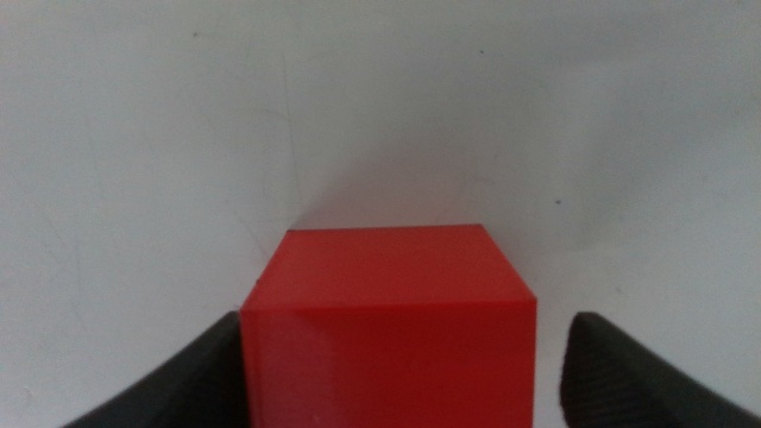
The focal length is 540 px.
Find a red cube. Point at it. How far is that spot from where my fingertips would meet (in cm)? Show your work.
Where the fingertips would meet: at (405, 361), depth ≈ 11.9 cm
Red cube: at (389, 309), depth ≈ 8.6 cm
Forward = object depth − fingertip depth = 8.6 − 11.9 = -3.3 cm
Right of the fingertips ≈ -0.5 cm
Down from the fingertips ≈ -1.7 cm
Total distance = √(forward² + right² + down²) = √((-3.3)² + (-0.5)² + (-1.7)²) = 3.7 cm
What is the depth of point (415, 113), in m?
0.126
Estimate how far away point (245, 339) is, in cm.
8.8
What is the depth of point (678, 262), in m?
0.136
